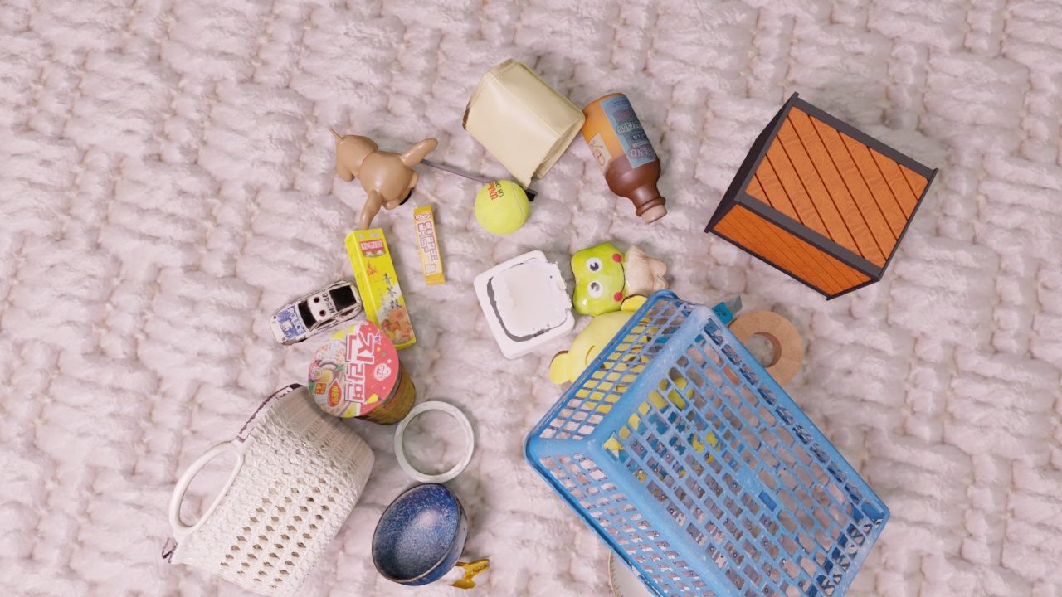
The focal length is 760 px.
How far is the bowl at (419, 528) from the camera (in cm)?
84.7
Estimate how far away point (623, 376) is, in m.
0.824
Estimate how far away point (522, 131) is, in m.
0.865
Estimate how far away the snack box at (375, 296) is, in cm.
90.4
